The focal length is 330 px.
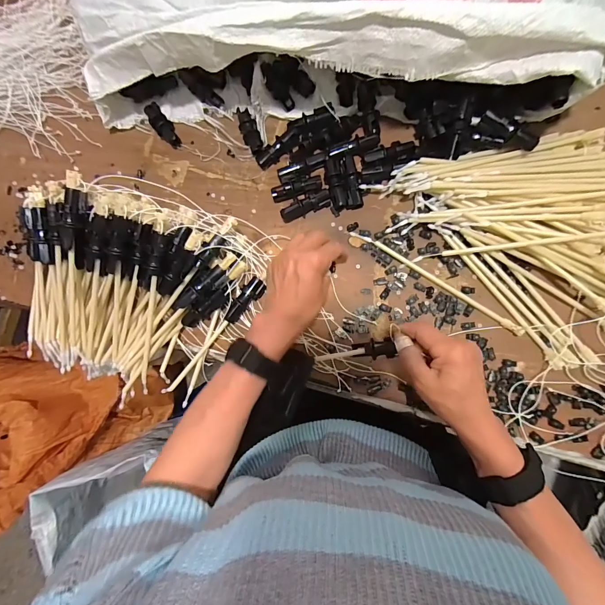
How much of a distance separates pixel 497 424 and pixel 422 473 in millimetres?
107

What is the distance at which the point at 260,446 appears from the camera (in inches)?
16.39

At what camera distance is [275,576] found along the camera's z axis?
17.4 centimetres

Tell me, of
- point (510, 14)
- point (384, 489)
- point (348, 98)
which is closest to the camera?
point (384, 489)

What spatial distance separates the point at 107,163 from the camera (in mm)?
484

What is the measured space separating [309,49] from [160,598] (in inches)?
18.02

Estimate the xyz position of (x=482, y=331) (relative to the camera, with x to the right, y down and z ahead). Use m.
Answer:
(0.216, 0.035, 0.403)

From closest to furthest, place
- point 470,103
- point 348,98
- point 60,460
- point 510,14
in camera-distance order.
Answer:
point 510,14, point 470,103, point 348,98, point 60,460

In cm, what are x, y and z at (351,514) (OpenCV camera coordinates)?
(3.2, 13.7, 21.3)

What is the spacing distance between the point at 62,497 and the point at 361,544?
2.129ft

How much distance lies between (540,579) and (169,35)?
1.820 feet

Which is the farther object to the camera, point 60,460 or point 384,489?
point 60,460

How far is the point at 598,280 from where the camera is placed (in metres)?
0.370

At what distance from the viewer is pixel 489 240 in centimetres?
40.2

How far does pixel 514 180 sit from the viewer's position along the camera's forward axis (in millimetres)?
383

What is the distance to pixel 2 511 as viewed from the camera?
0.624 metres

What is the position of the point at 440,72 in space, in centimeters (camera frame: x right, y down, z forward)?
(14.0, -23.4, 34.5)

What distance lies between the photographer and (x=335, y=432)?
38.2cm

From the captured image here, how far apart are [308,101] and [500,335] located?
395 mm

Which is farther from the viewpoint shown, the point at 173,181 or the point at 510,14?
the point at 173,181

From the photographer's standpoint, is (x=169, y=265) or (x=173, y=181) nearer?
(x=169, y=265)

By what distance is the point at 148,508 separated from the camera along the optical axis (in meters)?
0.255

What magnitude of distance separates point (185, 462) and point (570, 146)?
533mm
